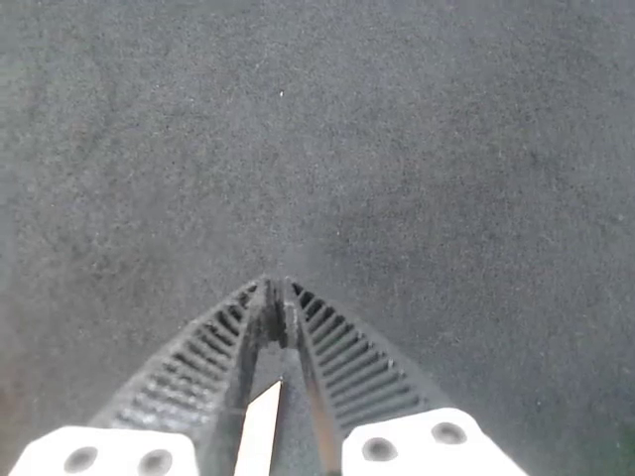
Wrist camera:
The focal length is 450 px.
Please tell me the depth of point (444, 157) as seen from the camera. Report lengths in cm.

17.1cm

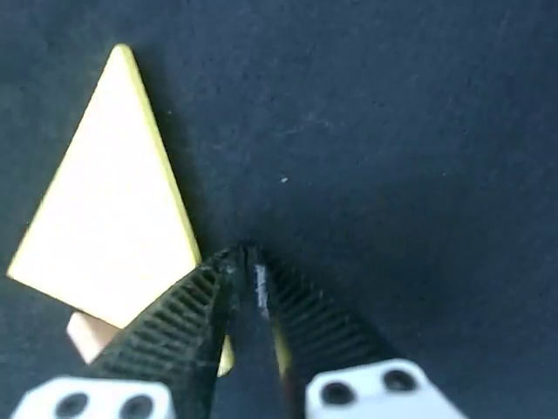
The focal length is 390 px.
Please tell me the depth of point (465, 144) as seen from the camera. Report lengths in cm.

11.2cm

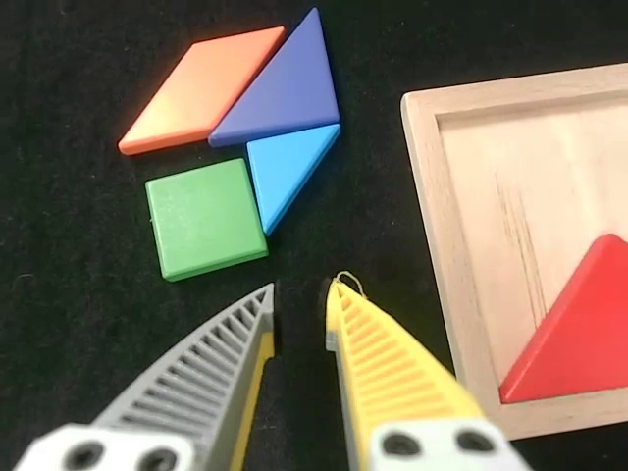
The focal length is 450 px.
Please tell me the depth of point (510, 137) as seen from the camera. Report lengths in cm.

16.2cm

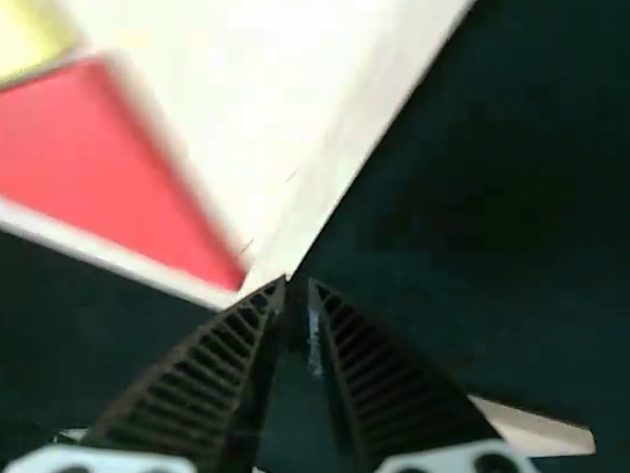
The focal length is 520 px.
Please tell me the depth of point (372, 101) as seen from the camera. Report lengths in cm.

11.1cm

